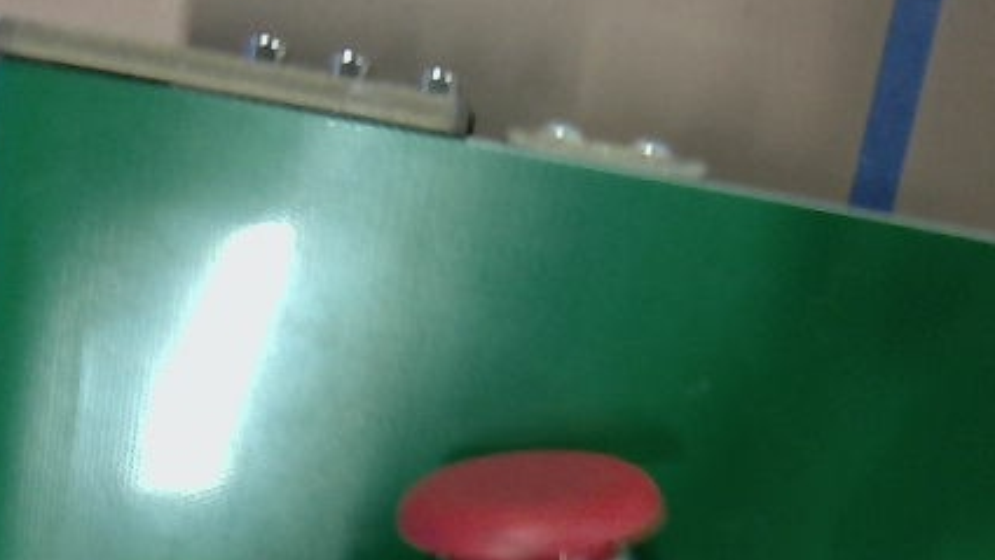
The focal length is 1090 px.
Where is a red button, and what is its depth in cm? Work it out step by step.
Location: (527, 518)
Endpoints: (399, 526), (662, 507)
Size in the image = √((662 - 399)² + (526 - 507)²) = 264 px
Physical size ≈ 4.3 cm
Distance = focal length · physical size / size in the image = 1090 · 4.3 / 264 = 17.8 cm
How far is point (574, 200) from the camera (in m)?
0.17
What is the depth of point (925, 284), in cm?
17.4
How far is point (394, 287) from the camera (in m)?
0.18
